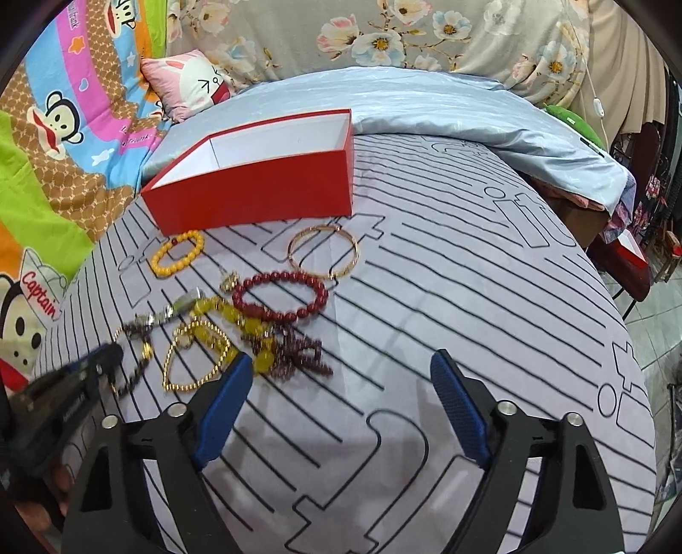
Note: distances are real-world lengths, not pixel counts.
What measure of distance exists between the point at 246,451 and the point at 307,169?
0.21 metres

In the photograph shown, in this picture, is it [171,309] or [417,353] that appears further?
[171,309]

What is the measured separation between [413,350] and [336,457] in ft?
0.25

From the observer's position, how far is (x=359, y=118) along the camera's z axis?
0.37 meters

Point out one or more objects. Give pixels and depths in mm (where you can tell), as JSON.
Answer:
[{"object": "gold bangle", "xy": [324, 252]}, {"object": "pink pillow", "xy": [192, 85], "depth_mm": 649}, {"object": "box", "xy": [256, 196], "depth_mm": 224}, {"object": "pale blue quilt", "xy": [448, 102], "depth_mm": 475}]

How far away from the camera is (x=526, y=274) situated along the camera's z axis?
0.17 m

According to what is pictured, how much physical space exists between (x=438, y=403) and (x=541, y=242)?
183mm

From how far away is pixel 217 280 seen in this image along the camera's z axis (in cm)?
20.5

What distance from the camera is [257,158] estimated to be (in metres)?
0.36

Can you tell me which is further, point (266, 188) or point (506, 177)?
point (506, 177)

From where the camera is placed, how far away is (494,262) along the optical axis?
0.610 ft

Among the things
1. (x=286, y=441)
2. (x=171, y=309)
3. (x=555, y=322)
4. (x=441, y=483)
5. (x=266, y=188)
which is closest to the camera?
(x=441, y=483)

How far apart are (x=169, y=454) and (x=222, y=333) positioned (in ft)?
0.39

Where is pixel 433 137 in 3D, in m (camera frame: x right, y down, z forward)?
(0.153, -0.251, 0.375)

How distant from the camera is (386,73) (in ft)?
2.56

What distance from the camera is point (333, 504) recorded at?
9.8 cm

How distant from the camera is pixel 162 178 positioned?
0.24 meters

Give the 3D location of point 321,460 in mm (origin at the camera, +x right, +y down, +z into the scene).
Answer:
(-11, 90, 115)
